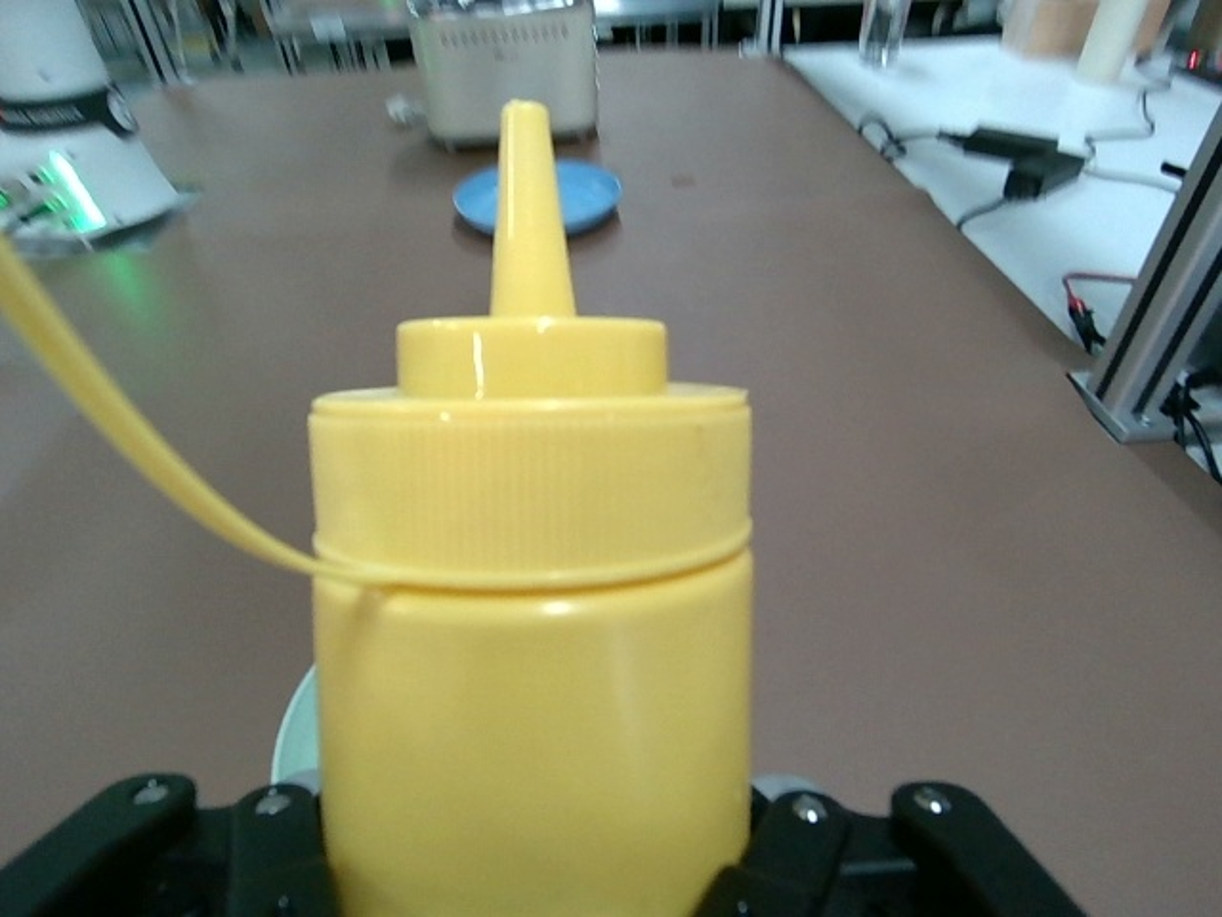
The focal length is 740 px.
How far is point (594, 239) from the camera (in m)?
0.834
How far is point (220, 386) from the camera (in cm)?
63.4
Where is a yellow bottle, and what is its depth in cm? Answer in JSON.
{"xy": [537, 705], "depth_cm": 8.2}
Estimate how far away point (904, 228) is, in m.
0.832
